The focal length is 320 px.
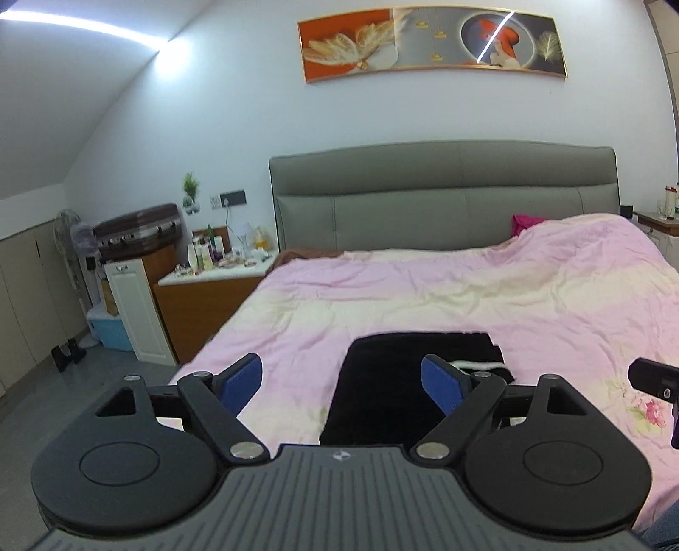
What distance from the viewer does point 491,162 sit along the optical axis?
1305 millimetres

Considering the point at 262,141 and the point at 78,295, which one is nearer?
the point at 262,141

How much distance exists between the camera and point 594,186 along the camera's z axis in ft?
3.873

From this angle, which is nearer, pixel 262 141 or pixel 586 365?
pixel 586 365

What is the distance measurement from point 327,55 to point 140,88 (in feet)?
4.552

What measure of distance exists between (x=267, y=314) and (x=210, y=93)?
1510 mm

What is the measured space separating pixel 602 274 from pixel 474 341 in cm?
66.1

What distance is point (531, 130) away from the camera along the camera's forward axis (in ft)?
4.261

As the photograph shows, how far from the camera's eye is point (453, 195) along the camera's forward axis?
1358 mm

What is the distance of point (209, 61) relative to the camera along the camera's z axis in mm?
1445

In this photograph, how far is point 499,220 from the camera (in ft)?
4.228

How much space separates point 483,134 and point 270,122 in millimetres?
1151

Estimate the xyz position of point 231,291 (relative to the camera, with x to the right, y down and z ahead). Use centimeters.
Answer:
(-55.8, 4.5, 148.6)

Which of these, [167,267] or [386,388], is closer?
[386,388]

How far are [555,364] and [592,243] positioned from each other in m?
0.711

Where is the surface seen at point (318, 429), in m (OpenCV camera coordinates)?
(-0.046, 0.257, 0.506)

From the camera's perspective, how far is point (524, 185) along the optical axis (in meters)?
1.287

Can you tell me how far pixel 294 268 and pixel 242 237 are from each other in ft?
2.366

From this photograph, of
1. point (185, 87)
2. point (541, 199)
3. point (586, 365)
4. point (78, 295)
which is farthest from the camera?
point (78, 295)

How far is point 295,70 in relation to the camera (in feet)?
4.645

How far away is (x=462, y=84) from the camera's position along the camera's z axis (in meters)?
1.294

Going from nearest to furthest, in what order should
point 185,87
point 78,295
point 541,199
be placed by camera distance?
point 541,199
point 185,87
point 78,295

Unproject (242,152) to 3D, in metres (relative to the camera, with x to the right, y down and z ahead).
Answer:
(-0.595, -0.761, 1.652)
